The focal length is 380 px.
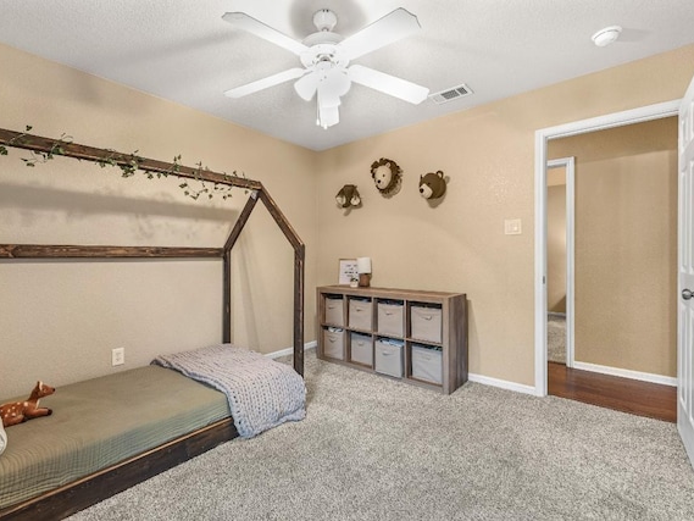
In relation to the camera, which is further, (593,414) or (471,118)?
(471,118)

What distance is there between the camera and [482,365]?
3303mm

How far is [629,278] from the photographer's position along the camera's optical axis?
3.57m

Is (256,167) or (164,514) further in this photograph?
(256,167)

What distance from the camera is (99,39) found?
2184 millimetres

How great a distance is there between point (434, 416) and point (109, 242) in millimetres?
2633

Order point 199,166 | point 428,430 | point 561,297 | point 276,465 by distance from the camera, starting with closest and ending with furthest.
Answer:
point 276,465 → point 428,430 → point 199,166 → point 561,297

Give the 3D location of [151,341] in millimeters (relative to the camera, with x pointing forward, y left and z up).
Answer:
(2924, 1545, -637)

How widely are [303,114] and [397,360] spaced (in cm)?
234

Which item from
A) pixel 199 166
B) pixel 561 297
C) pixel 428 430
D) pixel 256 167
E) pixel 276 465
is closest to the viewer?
pixel 276 465

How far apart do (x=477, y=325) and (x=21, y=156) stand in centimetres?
355

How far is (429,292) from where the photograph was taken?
3.52 m

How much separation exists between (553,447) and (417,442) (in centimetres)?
76

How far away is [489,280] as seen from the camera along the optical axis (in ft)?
10.7

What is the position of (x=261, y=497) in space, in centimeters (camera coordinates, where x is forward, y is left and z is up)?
(173, 40, -109)

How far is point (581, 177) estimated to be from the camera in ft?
12.6

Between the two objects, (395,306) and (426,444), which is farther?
(395,306)

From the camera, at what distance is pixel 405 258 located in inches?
149

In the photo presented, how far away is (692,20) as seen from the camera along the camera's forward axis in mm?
2151

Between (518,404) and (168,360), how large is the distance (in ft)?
8.60

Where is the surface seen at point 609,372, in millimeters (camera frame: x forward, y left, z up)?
(3646, -2442, -1048)

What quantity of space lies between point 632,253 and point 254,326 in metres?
3.60

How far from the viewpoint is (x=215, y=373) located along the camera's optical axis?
2.47 meters
